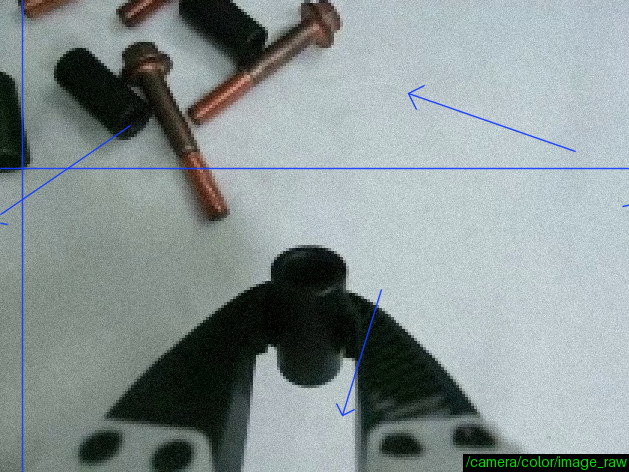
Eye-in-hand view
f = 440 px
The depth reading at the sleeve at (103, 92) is 164 mm.
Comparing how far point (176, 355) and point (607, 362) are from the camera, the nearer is point (176, 355).
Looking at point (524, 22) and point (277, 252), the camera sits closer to point (277, 252).
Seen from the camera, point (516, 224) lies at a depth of 193 mm.
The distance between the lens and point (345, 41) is 199 mm.
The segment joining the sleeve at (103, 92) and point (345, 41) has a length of 103 mm.
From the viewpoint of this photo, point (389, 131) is 193 mm away.
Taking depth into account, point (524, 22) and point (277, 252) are 164 mm apart.
